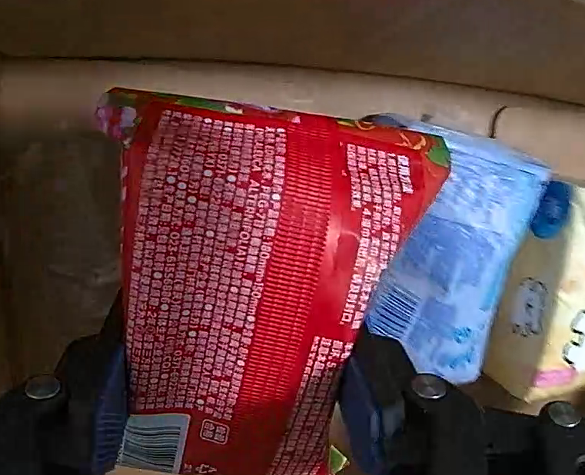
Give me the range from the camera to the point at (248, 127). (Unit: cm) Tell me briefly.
Measured from the camera, the point at (248, 127) is 8.7 cm away.
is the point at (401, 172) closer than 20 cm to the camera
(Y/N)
Y
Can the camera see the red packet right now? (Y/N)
Y
